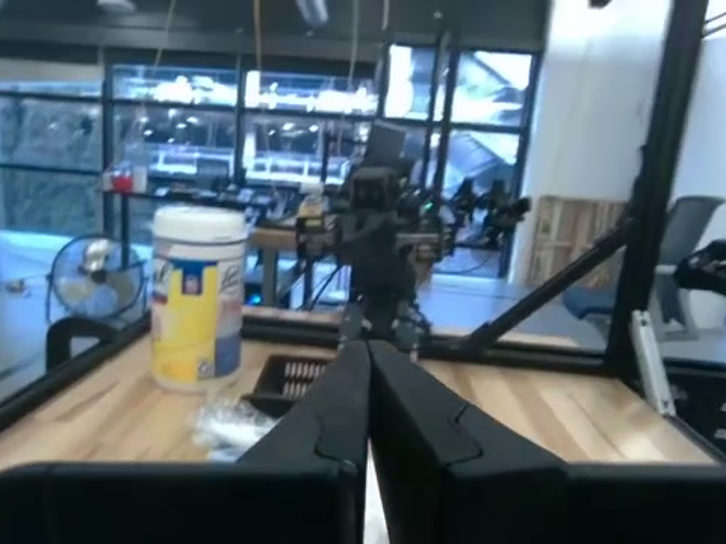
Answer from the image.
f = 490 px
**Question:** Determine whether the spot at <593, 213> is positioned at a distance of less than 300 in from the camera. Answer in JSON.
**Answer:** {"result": true}

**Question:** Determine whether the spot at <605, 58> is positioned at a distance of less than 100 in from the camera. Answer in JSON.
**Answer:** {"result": false}

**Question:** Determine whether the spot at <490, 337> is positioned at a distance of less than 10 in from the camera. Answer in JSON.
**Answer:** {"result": false}

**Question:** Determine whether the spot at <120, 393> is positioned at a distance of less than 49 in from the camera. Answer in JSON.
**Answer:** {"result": true}

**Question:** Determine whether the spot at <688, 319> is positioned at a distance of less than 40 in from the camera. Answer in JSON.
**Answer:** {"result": false}

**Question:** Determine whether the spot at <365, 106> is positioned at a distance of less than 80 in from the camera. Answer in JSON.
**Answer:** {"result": false}

